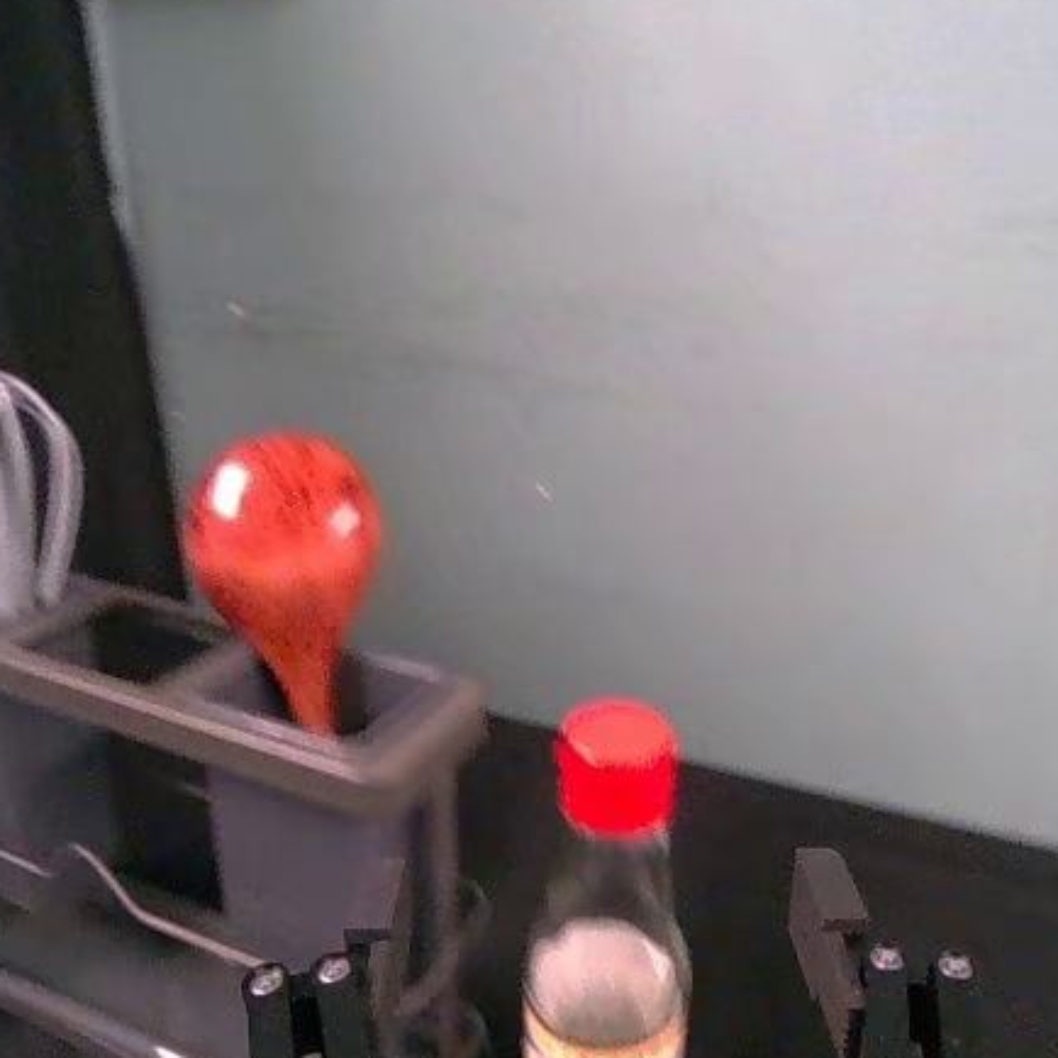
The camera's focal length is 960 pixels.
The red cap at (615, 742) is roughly 1 inch across.
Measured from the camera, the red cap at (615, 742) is 10 inches away.
